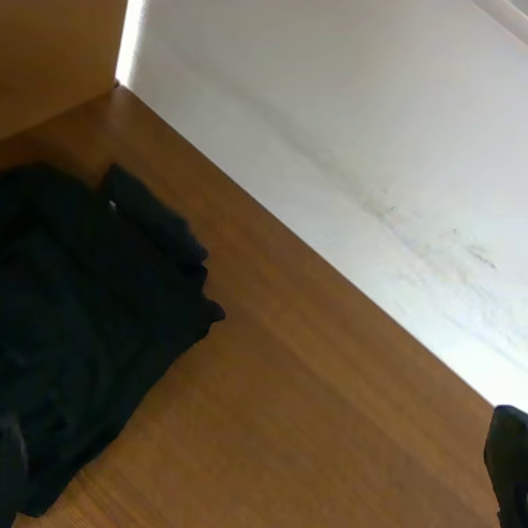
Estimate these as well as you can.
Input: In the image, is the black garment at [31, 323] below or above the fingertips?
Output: above
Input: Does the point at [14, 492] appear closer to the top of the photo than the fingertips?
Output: no
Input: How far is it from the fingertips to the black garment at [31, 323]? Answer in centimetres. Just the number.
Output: 38.2
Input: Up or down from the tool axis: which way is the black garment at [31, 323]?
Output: down
